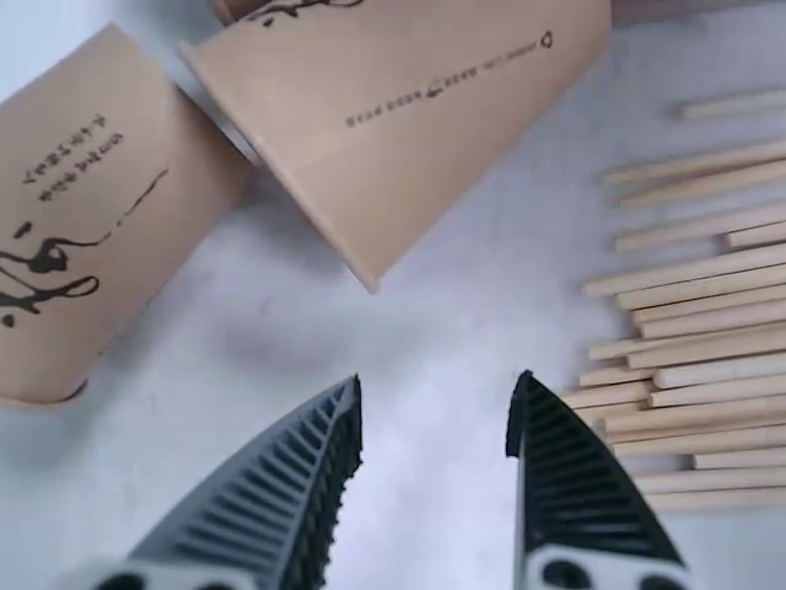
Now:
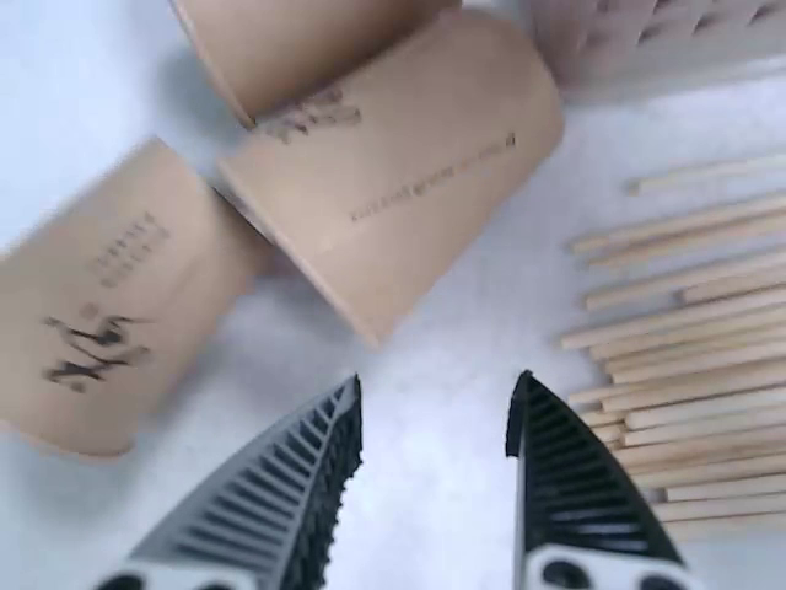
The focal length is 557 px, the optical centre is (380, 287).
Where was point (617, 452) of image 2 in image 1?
[642, 415]
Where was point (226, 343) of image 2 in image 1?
[199, 280]
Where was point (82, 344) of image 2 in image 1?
[13, 270]
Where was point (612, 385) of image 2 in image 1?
[640, 339]
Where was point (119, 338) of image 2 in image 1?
[59, 264]
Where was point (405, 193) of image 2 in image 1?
[416, 95]
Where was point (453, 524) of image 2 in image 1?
[451, 487]
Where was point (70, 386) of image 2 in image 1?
[2, 320]
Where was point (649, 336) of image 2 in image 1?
[687, 284]
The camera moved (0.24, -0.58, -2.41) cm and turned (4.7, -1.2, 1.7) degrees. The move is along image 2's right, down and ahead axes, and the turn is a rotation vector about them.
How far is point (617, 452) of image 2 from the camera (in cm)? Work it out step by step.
Same point in image 1: (642, 415)
Lens distortion: small
With the camera's turn undone = (642, 415) rotated by (-4.7, 1.2, -1.7) degrees = (667, 457)
Disparity in x = 667 − 617 = 50 px
Pixels from centre = 667 − 380 = 287 px
Depth = (focal length × move right − pixels from centre × move ahead) ÷ disparity = (557 × 0.24 − 287 × (-2.41)) ÷ 50 = (133.68 − (-691.67)) ÷ 50 = 825.35 ÷ 50 = 16.5 cm
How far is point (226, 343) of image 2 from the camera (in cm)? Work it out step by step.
Same point in image 1: (199, 280)
Lens distortion: small
With the camera's turn undone = (199, 280) rotated by (-4.7, 1.2, -1.7) degrees = (212, 331)
Disparity in x = 212 − 226 = -14 px
Pixels from centre = 212 − 380 = -168 px
Depth = (focal length × move right − pixels from centre × move ahead) ÷ disparity = (557 × 0.24 − (-168) × (-2.41)) ÷ (-14) = (133.68 − 404.88) ÷ (-14) = -271.2 ÷ (-14) = 19.4 cm
